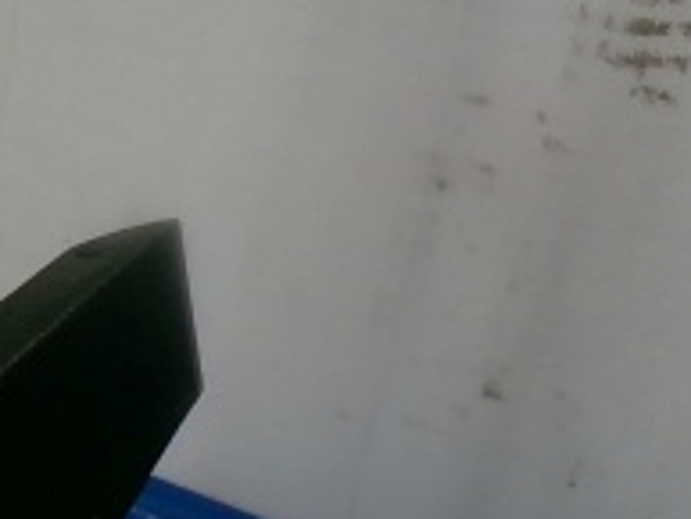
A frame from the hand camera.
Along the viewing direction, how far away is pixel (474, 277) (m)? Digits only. 0.269
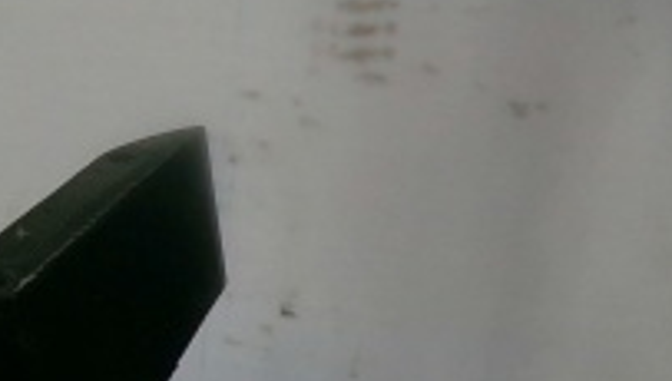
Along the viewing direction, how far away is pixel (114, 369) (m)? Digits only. 0.082
